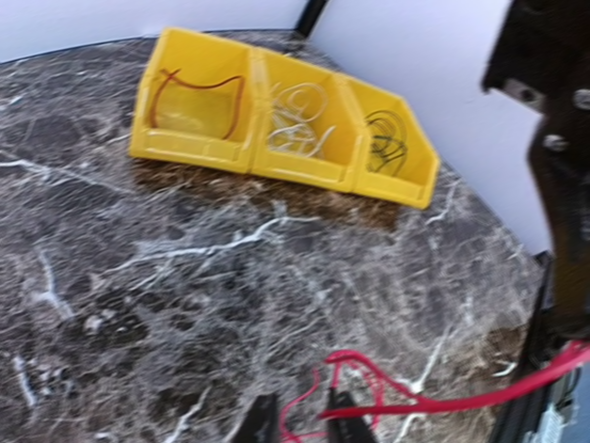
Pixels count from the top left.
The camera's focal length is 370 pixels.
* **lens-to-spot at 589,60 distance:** 7.2 cm
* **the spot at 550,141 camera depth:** 9.5 cm
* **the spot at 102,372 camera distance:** 22.0 cm
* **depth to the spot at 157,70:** 33.1 cm
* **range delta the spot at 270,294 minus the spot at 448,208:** -21.4 cm
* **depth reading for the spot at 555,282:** 7.1 cm
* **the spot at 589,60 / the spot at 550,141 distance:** 3.0 cm
